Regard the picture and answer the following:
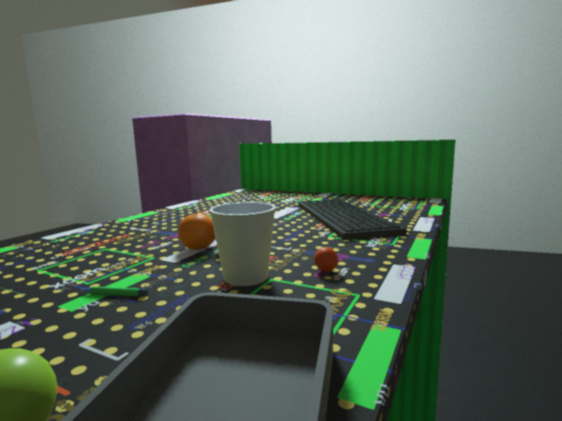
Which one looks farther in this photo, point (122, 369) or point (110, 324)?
point (110, 324)

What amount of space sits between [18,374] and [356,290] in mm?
341

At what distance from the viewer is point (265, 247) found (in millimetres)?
463

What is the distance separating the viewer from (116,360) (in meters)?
0.313

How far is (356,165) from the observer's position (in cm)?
116.7

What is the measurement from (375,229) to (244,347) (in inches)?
16.68

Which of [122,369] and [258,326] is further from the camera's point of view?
[258,326]

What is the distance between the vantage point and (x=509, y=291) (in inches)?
96.54

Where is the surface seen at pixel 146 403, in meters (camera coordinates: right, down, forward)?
(-0.098, 0.140, 0.256)

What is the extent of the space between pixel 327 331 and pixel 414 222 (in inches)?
22.65

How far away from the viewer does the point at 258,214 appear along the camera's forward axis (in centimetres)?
43.9

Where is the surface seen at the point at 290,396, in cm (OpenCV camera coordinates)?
(0.7, 13.7, 25.9)

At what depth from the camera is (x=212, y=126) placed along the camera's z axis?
160.4 cm

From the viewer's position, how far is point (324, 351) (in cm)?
24.9

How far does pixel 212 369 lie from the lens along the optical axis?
0.291 m

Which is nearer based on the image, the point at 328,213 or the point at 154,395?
the point at 154,395

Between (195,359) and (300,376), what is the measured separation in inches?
3.70
